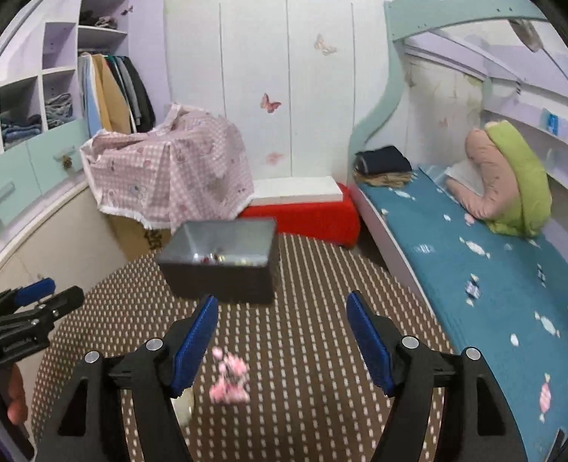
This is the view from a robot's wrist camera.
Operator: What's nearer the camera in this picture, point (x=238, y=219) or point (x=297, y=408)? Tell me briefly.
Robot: Point (x=297, y=408) is closest.
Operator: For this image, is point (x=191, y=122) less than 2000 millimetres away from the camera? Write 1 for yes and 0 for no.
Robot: 1
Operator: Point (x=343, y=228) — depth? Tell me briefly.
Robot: Close to 1360 millimetres.
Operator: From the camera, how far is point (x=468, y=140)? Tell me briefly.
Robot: It's 1017 millimetres away.
